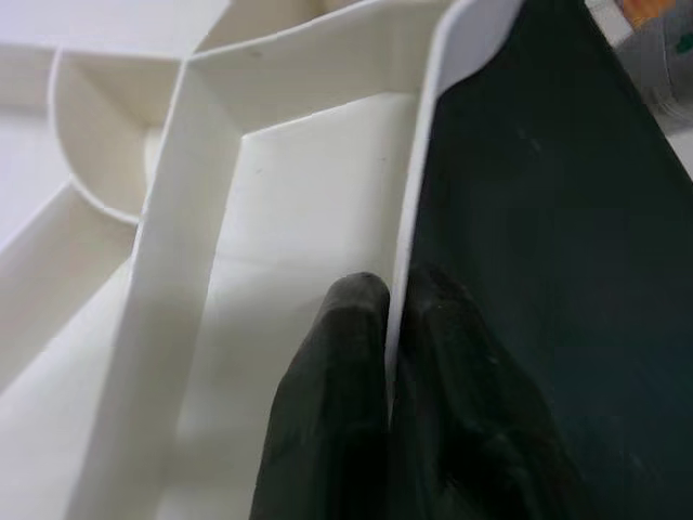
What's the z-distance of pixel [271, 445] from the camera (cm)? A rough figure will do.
Looks like 6 cm.
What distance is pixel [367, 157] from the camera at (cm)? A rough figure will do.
12 cm, roughly.
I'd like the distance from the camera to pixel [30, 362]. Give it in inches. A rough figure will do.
I'd estimate 5 in.
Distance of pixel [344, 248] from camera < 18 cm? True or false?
True
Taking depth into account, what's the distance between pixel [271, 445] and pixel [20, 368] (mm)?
Roughly 109 mm in a straight line.
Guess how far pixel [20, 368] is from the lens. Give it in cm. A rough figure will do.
The camera is 13 cm from pixel [20, 368].
